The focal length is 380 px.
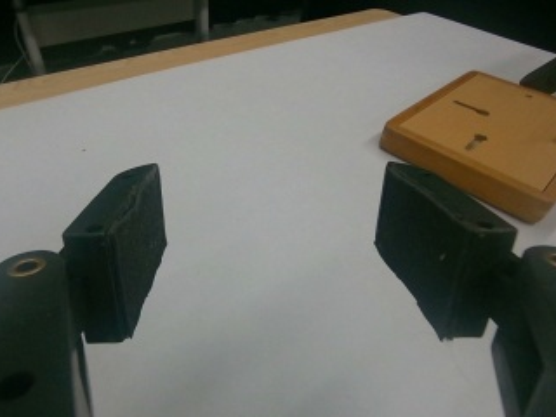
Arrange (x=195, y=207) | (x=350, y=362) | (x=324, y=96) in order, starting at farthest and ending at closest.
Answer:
(x=324, y=96), (x=195, y=207), (x=350, y=362)

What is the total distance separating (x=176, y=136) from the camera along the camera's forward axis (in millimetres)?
293

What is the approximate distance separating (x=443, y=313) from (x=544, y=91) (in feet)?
1.276

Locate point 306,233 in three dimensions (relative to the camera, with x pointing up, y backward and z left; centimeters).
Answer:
(-1.5, -23.0, -1.7)

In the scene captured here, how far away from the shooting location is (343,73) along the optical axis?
0.416 metres

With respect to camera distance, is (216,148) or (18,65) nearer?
(216,148)

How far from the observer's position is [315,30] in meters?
0.549

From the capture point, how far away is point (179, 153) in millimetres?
276

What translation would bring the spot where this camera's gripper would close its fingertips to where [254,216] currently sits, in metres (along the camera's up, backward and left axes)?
(-0.009, -0.128, 0.011)

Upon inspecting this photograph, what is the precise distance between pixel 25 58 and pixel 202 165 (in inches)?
65.96

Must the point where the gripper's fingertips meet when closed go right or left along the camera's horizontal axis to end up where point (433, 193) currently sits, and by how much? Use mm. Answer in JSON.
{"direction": "right", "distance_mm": 40}

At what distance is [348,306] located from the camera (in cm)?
19.5

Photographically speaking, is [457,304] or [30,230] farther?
[30,230]

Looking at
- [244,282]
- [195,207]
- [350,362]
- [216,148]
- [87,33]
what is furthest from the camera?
[87,33]

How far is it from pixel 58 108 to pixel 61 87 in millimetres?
71

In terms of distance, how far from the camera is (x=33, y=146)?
0.865 feet

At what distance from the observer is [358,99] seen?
37.2 cm

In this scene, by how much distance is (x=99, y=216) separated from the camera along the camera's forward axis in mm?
75

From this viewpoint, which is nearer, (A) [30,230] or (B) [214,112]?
(A) [30,230]

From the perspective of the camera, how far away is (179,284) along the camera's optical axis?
0.192 m

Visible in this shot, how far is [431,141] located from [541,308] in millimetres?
256

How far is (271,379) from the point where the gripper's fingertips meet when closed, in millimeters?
95

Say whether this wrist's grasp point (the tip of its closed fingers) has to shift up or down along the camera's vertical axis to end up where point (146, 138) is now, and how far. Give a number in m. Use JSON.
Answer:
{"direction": "up", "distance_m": 0.050}

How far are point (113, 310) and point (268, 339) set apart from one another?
0.114 metres

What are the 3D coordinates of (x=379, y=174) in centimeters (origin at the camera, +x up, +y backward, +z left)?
(2.5, -28.4, -7.4)

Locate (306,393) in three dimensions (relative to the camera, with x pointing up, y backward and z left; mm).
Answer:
(-78, -160, -12)
